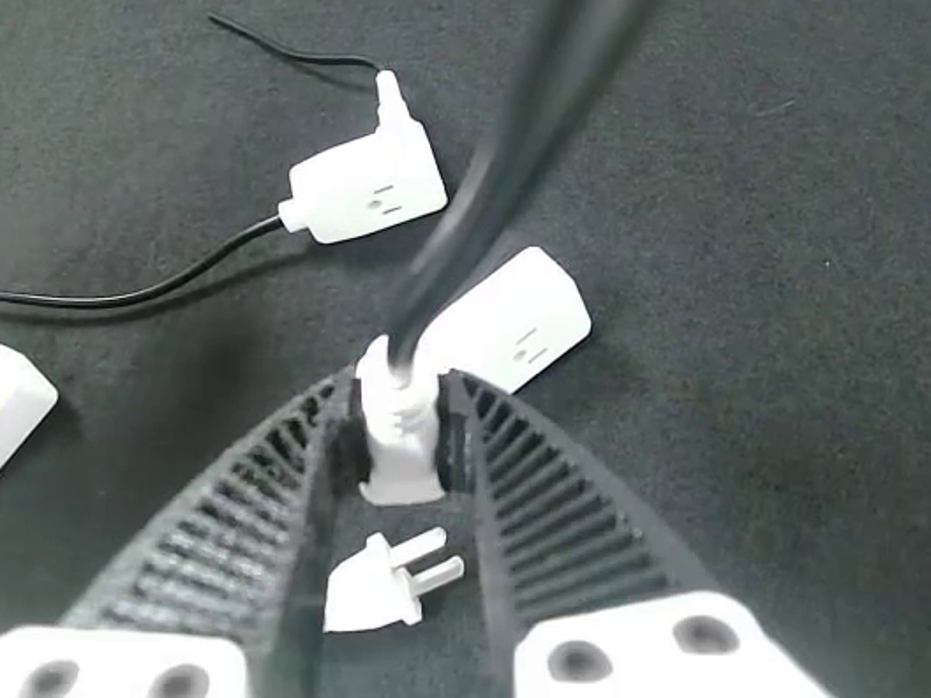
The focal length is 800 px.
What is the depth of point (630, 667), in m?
0.074
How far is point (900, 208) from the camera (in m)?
0.234
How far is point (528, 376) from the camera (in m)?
0.229
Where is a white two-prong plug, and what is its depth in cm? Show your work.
Position in the image: (374, 593)
Opposite edges: (388, 543), (397, 620)
Size in pixels = sqrt((397 - 388)^2 + (620 - 543)^2) = 78 px
Actual size: about 1.9 cm
Depth = focal length * actual size / size in pixels = 800 * 1.9 / 78 = 19.5 cm
